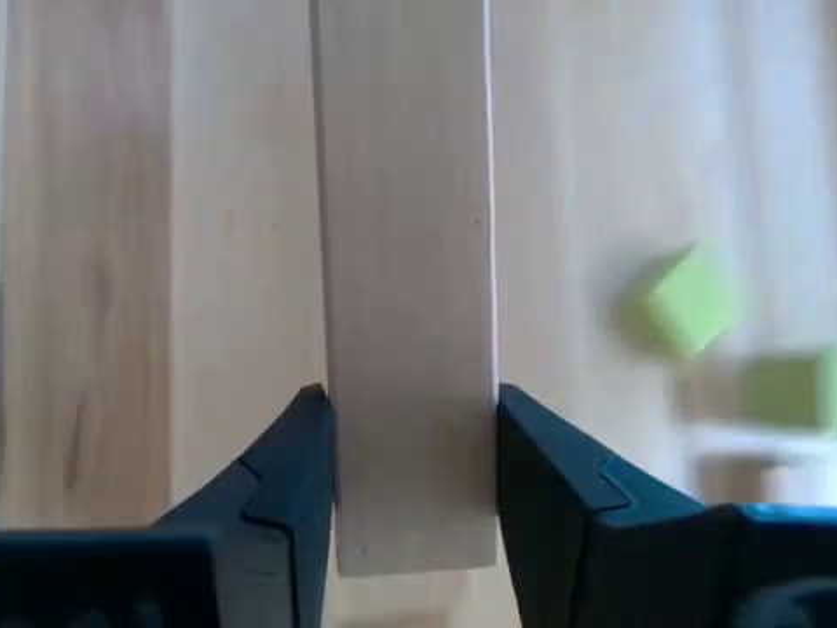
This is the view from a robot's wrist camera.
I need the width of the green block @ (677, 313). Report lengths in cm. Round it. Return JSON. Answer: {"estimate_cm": 4}
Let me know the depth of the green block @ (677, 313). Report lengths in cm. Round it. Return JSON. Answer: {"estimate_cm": 20}
